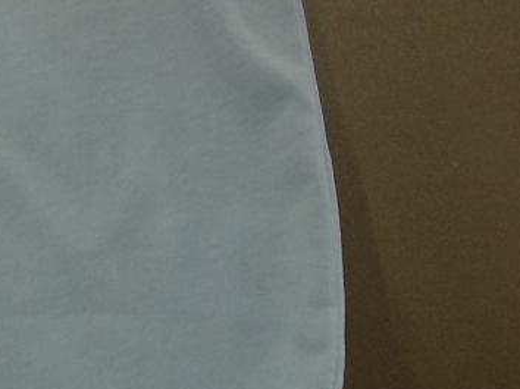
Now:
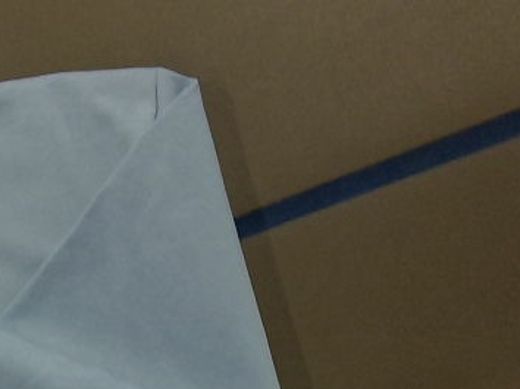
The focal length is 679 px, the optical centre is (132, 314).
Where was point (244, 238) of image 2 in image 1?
out of view
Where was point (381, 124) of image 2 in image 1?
out of view
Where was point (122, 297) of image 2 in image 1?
out of view
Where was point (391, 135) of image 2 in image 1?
out of view
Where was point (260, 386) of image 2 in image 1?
out of view
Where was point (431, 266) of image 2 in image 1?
out of view
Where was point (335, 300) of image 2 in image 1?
out of view
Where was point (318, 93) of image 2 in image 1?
out of view
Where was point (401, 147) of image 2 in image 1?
out of view
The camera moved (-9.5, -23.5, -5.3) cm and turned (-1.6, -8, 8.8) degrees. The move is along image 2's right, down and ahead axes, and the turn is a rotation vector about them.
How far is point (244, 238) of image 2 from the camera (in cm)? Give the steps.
Match in image 1: out of view, so can't triangulate
Depth ≈ 29.1 cm
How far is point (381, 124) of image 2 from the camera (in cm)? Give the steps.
Match in image 1: out of view, so can't triangulate
Depth ≈ 27.4 cm
